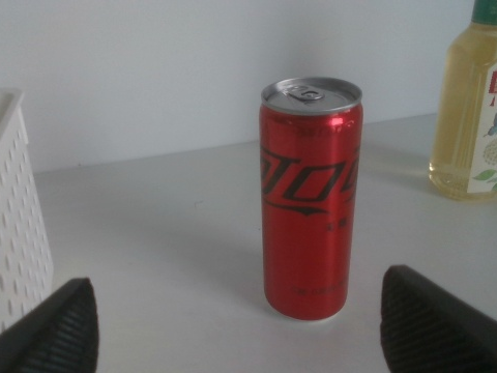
What side-to-side motion aligns the claw with the can in m? right 0.041
Report the depth value at the can. Use m. 0.253
